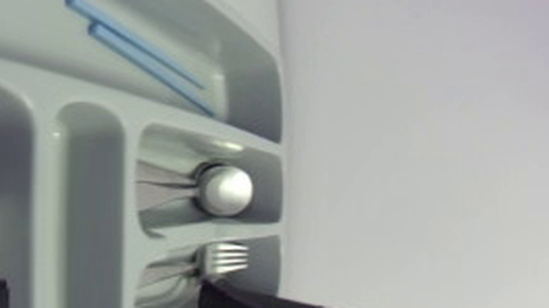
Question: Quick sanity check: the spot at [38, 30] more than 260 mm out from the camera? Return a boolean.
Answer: False

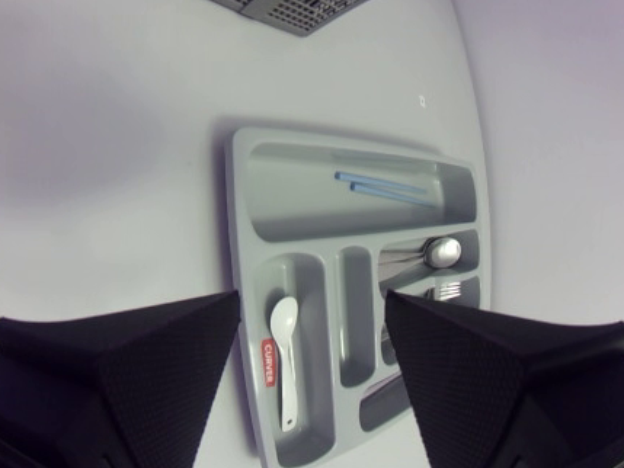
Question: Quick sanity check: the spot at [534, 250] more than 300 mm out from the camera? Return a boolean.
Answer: True

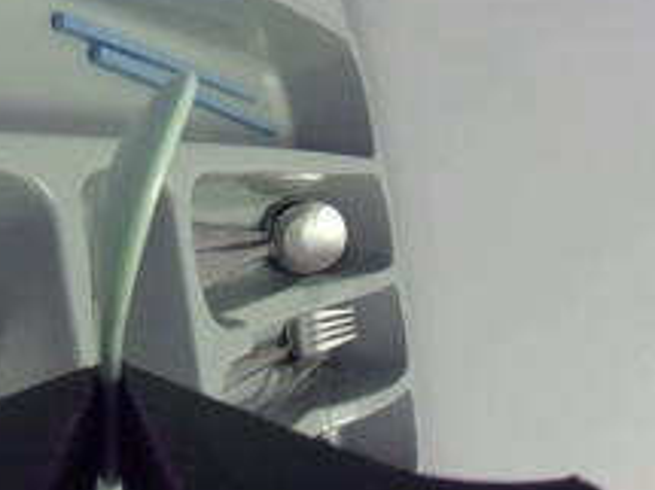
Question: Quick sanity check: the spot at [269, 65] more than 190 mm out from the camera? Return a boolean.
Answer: True

